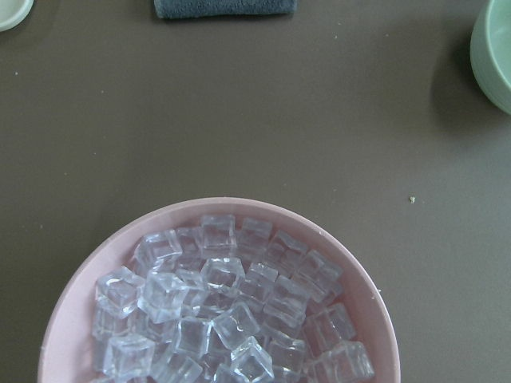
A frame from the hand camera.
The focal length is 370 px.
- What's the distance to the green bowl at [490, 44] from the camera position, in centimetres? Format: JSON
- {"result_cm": 27.2}
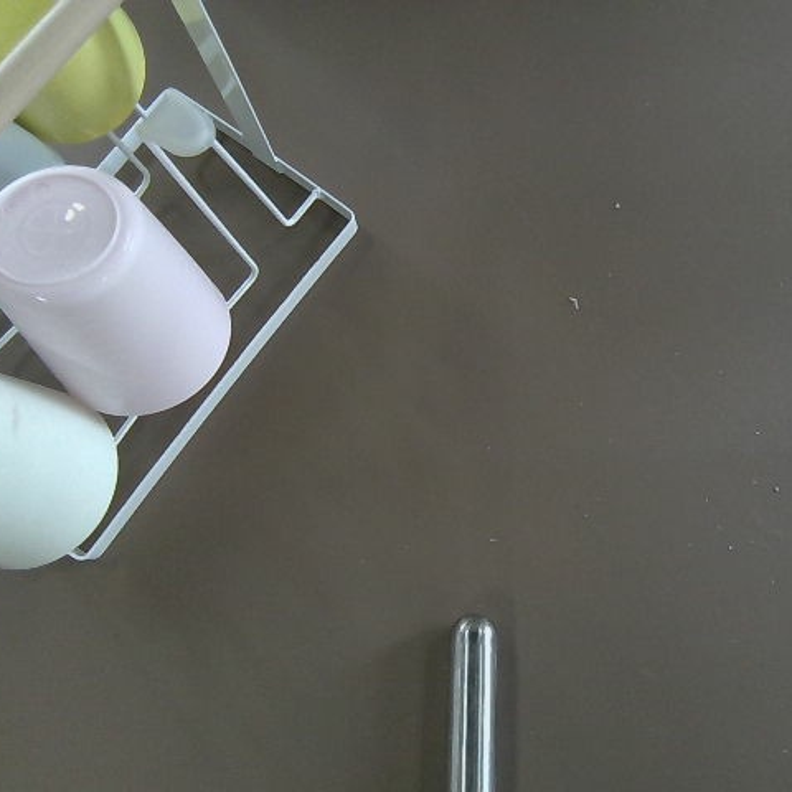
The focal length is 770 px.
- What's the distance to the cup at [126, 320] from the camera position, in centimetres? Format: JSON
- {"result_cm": 27.4}
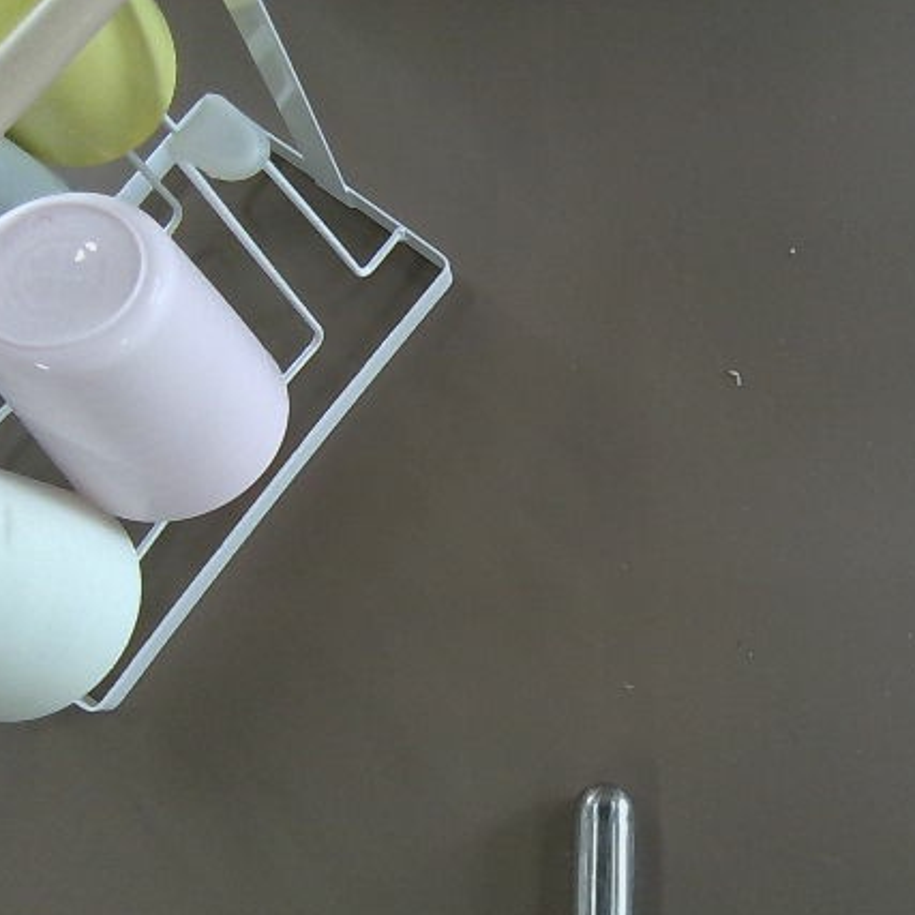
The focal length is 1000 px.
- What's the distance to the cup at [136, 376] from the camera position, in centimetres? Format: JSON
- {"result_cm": 26.4}
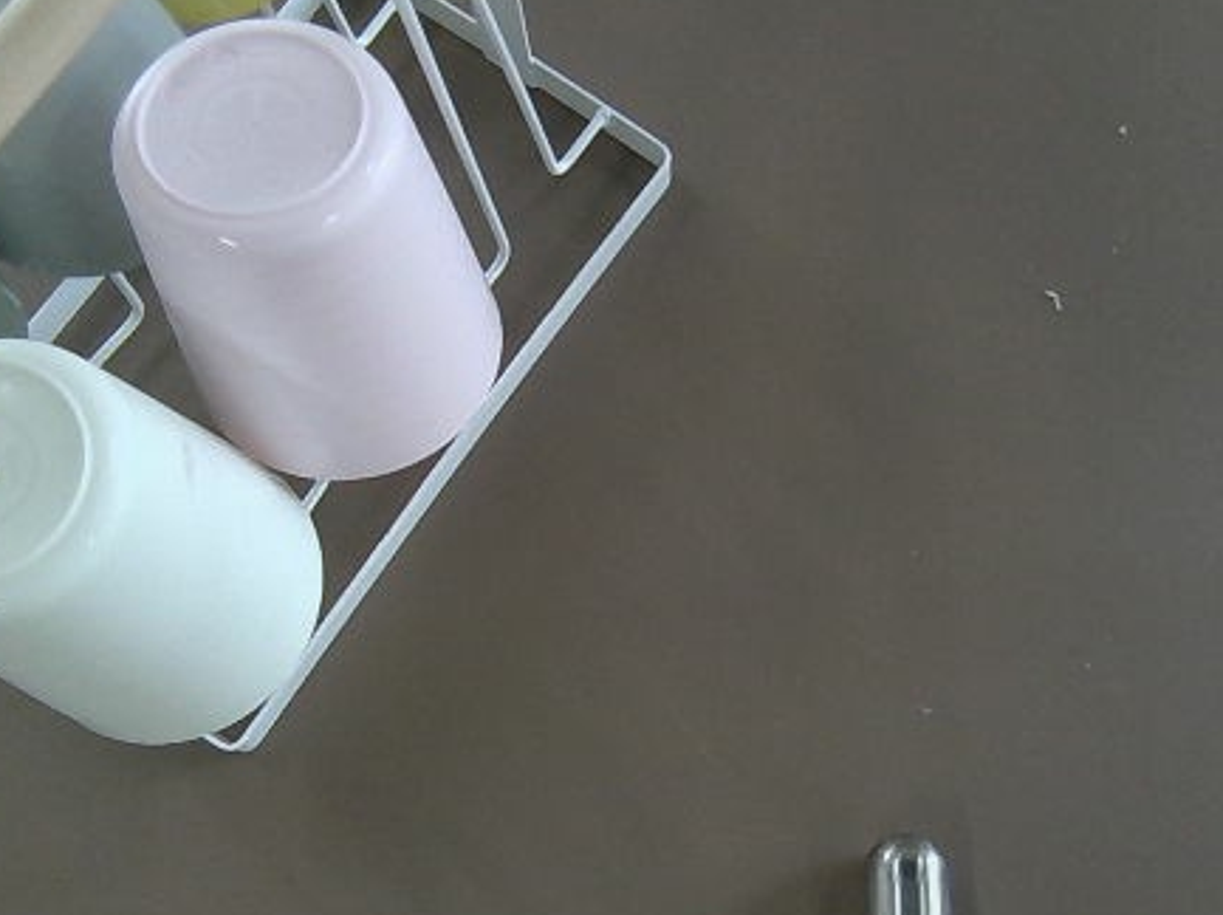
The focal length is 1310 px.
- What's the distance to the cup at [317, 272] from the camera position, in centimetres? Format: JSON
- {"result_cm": 26.1}
